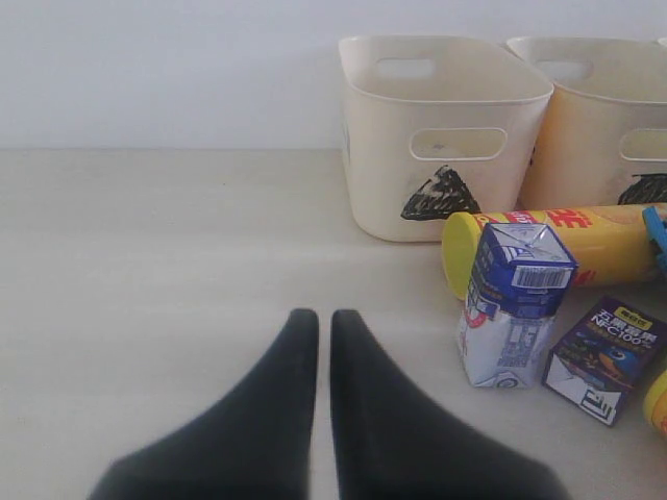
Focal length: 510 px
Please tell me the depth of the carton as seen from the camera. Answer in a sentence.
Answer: The carton sits about 30.8 cm away.
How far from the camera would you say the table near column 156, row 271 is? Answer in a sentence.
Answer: That's 46.3 cm.
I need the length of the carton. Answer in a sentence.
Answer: That's around 11.5 cm.
